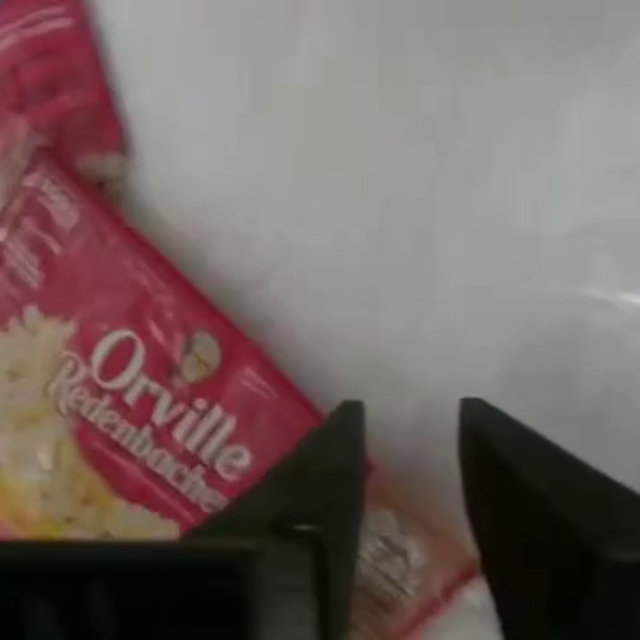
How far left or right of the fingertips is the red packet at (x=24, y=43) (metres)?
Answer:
0.114 metres to the left
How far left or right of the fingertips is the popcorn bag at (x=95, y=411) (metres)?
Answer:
0.077 metres to the left
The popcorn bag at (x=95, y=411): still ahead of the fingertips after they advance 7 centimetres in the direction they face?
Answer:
no
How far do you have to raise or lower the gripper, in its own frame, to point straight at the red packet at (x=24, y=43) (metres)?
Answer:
0.075 metres up
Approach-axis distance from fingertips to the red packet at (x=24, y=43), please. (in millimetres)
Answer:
101 millimetres
